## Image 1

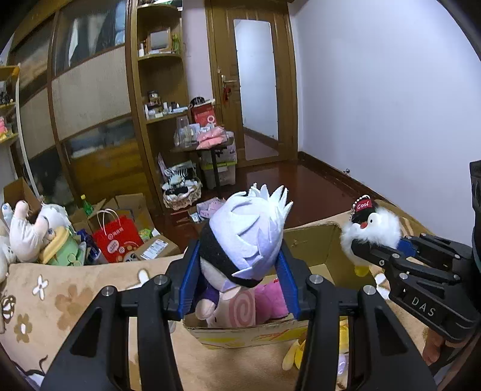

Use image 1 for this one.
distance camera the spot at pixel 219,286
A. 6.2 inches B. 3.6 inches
B
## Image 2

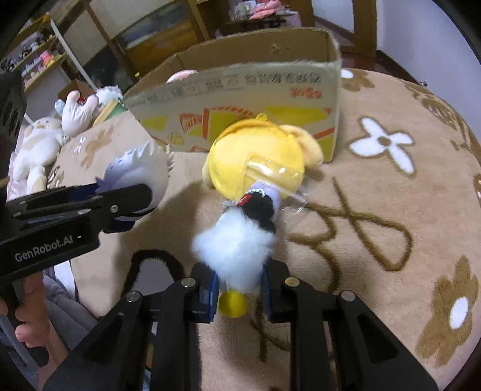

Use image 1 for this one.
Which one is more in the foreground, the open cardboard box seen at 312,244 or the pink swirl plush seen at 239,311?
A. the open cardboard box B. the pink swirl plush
B
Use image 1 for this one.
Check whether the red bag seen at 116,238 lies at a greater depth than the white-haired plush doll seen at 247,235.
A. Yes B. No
A
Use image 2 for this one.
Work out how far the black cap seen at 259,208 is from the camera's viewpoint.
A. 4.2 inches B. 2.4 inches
A
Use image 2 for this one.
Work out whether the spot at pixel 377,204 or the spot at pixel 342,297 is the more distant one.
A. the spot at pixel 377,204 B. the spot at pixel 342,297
A
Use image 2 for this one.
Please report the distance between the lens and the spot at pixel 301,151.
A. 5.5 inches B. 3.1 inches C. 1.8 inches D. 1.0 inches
A
